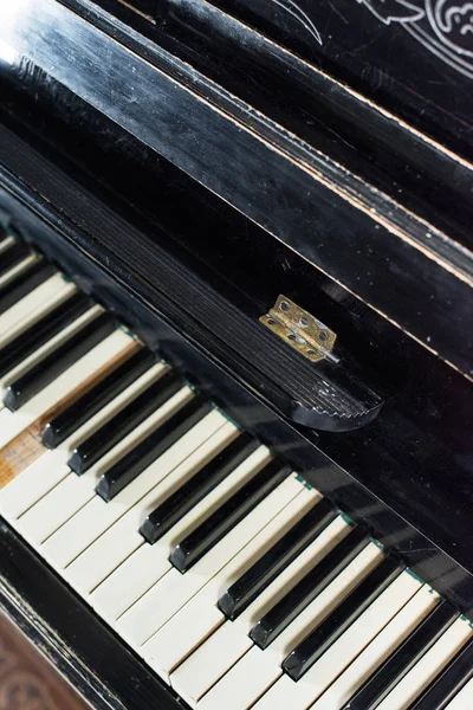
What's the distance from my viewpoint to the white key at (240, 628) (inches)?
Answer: Roughly 30.6 inches from the viewpoint.
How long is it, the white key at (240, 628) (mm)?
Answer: Around 144 millimeters, longest side.
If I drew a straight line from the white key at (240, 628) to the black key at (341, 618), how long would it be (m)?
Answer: That's roughly 0.061 meters.
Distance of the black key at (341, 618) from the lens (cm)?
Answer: Roughly 77.3 centimeters from the viewpoint.
